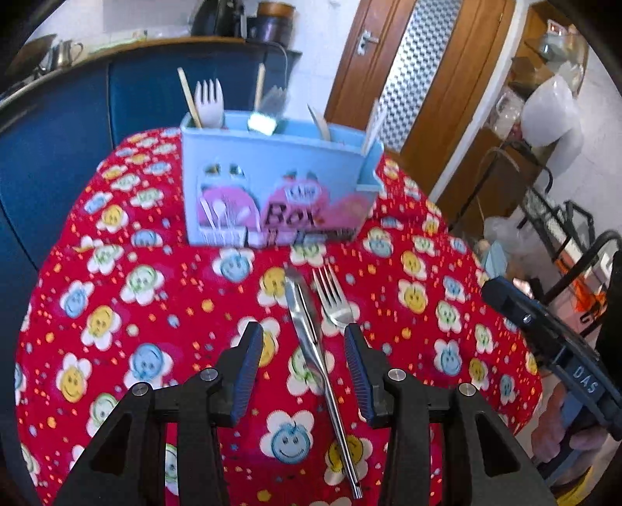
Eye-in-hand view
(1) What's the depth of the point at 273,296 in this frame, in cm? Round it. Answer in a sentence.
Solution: From where the picture was taken, the point at 273,296 is about 20 centimeters away.
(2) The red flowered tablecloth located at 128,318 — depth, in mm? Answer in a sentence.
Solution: The camera sees the red flowered tablecloth located at 128,318 at a depth of 149 millimeters.
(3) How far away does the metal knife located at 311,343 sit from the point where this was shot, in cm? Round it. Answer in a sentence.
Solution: Looking through the camera, the metal knife located at 311,343 is about 17 centimeters away.
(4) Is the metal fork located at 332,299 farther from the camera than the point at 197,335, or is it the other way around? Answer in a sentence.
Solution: Between the point at 197,335 and the metal fork located at 332,299, the one that lies farther from the camera is the metal fork located at 332,299.
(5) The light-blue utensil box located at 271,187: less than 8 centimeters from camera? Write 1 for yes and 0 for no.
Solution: 0
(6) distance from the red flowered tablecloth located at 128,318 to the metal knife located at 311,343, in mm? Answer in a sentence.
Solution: The Euclidean distance from the red flowered tablecloth located at 128,318 to the metal knife located at 311,343 measures 145 millimeters.
